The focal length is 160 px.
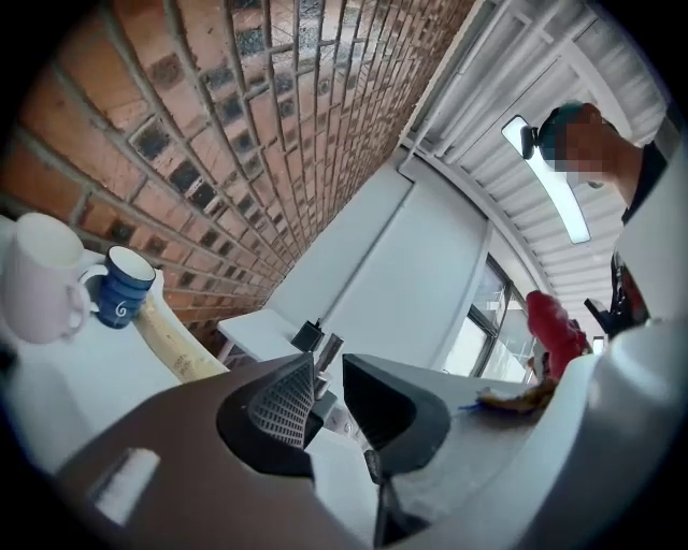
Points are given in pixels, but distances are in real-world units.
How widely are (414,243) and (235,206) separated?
1233mm

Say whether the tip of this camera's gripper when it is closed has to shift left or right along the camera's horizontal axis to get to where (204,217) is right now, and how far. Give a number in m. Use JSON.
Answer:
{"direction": "left", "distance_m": 0.300}

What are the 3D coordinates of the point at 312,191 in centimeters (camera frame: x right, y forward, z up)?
(-14.0, 62.0, 33.9)

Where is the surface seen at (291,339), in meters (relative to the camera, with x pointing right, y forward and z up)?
(-0.256, 0.710, -0.311)

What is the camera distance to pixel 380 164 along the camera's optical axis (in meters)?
1.271

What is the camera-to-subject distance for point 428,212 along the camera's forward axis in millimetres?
1330

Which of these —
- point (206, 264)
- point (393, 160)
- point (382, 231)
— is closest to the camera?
point (206, 264)

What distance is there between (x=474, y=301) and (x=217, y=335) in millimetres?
2362

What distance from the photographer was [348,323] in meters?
1.069

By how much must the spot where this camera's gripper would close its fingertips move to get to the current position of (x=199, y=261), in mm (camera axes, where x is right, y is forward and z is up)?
(-364, 204, 83)

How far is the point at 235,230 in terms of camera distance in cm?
37.8

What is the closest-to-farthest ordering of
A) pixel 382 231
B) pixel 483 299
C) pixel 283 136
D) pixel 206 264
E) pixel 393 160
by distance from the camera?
pixel 283 136
pixel 206 264
pixel 382 231
pixel 393 160
pixel 483 299

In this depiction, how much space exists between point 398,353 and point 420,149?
1.848 meters

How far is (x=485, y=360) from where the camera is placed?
4.775ft

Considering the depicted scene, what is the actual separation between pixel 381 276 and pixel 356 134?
2.882 feet

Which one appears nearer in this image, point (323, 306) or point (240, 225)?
point (240, 225)

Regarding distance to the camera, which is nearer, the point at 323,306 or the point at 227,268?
the point at 227,268

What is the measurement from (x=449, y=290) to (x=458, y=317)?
0.239 m

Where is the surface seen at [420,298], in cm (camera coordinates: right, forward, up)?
(57.6, 118.7, -18.8)

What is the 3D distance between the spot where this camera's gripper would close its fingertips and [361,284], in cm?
102.2

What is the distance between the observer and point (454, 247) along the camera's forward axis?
1.316 metres

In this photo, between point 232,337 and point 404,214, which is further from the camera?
point 404,214

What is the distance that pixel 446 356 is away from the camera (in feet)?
3.644

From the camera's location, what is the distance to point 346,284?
1.120 m

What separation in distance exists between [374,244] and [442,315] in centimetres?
80.0

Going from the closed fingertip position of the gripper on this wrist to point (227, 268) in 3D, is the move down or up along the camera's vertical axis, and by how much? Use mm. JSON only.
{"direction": "up", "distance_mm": 72}

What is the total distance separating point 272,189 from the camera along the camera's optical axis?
1.328 ft
